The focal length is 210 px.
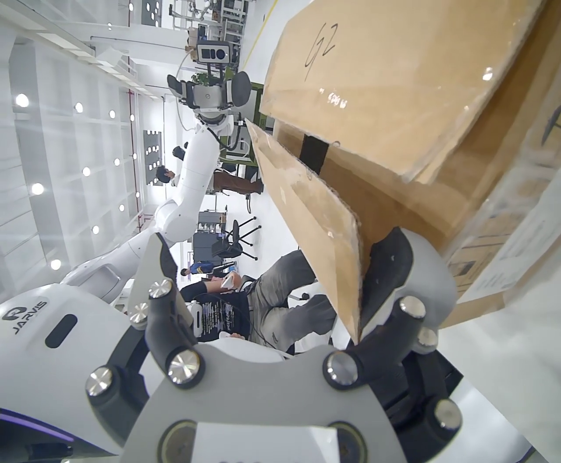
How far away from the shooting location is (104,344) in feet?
1.11

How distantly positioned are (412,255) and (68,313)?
0.52 m

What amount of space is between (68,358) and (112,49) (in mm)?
6491

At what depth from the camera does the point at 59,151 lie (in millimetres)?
3841

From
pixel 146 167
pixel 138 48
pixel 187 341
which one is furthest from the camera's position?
pixel 146 167

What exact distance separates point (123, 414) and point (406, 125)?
0.14m

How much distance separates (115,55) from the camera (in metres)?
4.28

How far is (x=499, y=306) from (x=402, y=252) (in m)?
0.20

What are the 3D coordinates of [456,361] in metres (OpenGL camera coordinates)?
(0.208, -0.163, -0.223)

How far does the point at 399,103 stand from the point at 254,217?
3.48 metres

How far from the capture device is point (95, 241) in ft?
16.11

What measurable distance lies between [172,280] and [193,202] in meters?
0.52

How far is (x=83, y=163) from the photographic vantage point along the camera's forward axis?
4448mm

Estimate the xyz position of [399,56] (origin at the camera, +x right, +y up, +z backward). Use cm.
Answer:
(5.6, 7.7, -9.1)

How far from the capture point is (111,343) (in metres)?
0.35

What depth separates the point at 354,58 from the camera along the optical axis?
0.397 ft

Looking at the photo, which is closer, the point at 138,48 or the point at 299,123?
the point at 299,123

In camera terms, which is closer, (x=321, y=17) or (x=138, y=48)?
(x=321, y=17)

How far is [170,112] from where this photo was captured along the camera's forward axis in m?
5.71

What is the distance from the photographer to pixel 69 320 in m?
0.34

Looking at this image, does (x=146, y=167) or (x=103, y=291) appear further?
(x=146, y=167)

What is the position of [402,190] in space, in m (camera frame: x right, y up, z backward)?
(0.071, 0.018, -0.117)

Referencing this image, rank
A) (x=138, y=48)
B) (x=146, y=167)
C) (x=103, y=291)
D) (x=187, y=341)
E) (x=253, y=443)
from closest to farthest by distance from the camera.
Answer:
(x=253, y=443) < (x=187, y=341) < (x=103, y=291) < (x=138, y=48) < (x=146, y=167)
